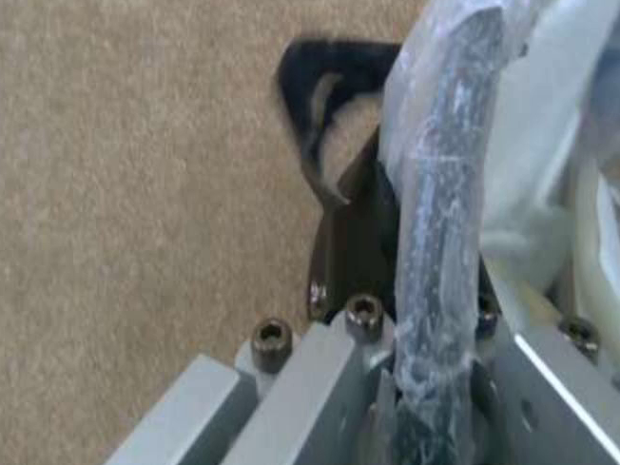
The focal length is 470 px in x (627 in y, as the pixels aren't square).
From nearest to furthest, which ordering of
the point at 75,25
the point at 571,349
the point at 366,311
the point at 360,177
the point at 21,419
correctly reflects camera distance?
the point at 571,349
the point at 366,311
the point at 360,177
the point at 21,419
the point at 75,25

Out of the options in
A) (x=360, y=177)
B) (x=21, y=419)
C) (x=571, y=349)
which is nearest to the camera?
(x=571, y=349)

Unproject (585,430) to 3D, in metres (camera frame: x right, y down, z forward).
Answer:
(0.044, 0.024, 0.072)

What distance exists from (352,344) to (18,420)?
374 millimetres

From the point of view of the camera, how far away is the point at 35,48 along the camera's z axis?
0.451 metres

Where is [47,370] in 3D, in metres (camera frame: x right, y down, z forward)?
(-0.205, 0.081, 0.382)

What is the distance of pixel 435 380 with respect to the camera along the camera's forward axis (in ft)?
0.323

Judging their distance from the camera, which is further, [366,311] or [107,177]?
[107,177]

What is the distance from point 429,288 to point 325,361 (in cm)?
2.8

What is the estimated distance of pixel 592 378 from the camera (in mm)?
79

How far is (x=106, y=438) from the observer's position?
37.2 centimetres

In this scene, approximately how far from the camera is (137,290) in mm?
400

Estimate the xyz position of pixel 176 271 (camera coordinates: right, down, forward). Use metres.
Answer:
(-0.113, 0.024, 0.404)

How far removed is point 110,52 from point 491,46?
433 millimetres

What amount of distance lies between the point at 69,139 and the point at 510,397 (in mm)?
433

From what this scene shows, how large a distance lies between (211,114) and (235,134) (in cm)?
2.7

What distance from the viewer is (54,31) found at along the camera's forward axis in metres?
0.457

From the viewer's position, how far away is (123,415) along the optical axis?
37.6cm

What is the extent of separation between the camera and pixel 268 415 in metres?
0.078

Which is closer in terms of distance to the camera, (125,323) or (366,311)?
(366,311)

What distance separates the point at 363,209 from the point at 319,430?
6.2 centimetres

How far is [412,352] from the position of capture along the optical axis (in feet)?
0.328

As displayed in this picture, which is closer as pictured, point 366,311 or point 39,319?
point 366,311
